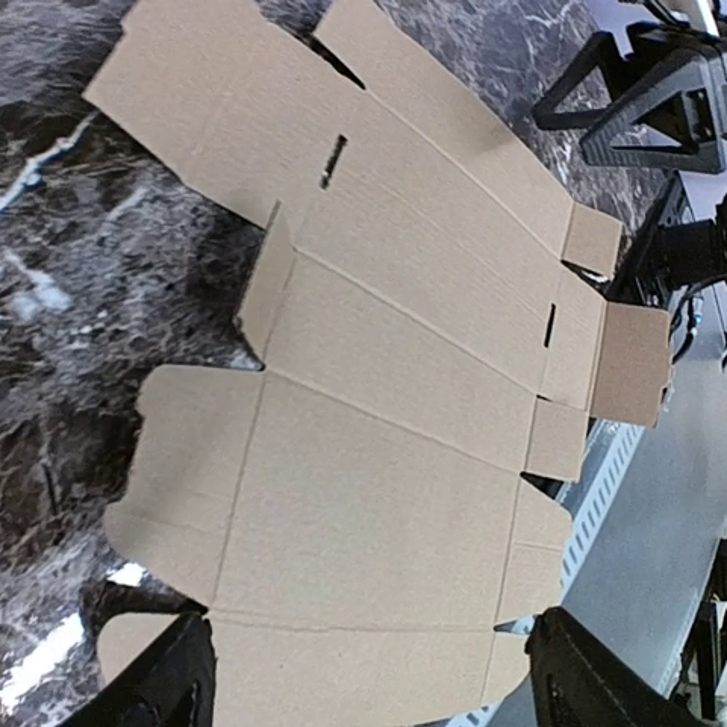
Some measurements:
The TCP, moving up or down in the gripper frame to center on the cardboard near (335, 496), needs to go 4.4 cm down.
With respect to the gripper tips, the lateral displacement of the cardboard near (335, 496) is 1.6 cm left.
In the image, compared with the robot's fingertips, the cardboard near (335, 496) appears higher.
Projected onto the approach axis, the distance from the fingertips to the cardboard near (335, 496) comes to 10.3 cm.
